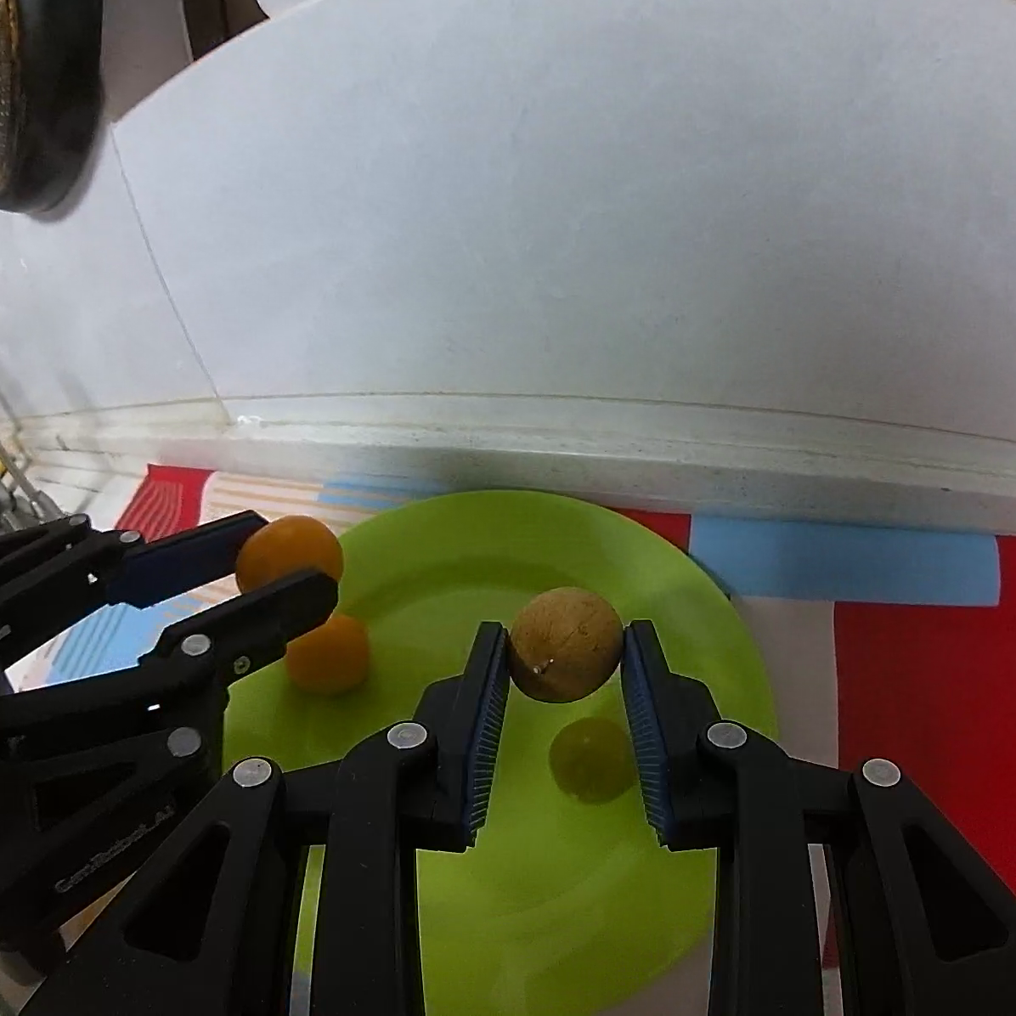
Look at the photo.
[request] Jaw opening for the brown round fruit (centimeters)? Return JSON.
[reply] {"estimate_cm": 2.4}
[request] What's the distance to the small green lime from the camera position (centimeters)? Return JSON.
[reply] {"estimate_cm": 15.5}
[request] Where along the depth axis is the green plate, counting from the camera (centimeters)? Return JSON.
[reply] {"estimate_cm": 13.4}
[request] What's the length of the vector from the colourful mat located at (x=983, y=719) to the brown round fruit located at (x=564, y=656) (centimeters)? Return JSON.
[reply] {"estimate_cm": 18.7}
